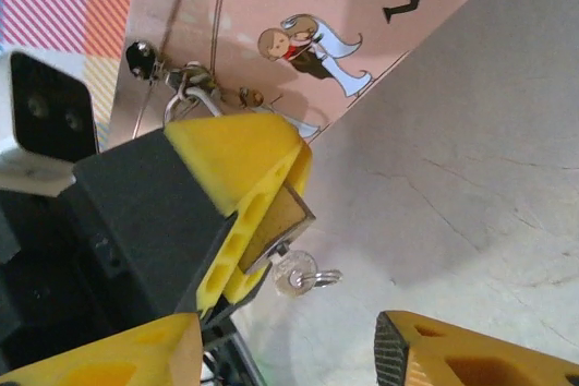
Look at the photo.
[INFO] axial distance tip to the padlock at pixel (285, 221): 2 inches.
